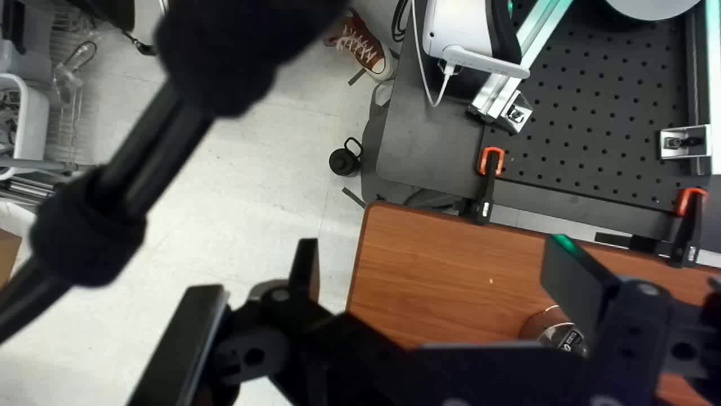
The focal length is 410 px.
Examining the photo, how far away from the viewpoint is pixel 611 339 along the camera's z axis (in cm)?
9.1

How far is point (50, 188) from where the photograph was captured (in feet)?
4.566

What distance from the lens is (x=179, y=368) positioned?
0.281 ft

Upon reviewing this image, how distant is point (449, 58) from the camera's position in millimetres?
529

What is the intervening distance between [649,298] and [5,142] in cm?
169.3

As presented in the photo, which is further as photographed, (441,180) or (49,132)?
(49,132)

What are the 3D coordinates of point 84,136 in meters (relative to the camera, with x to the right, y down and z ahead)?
(-0.973, -0.238, 1.451)

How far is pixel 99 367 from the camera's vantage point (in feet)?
4.850

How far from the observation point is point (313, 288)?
0.425ft

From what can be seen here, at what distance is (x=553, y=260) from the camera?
0.507ft

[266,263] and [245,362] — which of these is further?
[266,263]

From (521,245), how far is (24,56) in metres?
1.526

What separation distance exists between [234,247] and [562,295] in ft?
4.549

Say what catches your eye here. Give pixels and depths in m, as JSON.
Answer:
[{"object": "pot", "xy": [541, 323], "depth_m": 0.556}]

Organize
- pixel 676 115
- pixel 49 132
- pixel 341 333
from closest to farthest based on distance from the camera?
pixel 341 333
pixel 676 115
pixel 49 132

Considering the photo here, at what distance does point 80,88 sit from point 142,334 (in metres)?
0.889

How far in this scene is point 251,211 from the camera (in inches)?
56.12

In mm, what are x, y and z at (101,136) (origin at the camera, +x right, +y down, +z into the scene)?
(-914, -238, 1448)
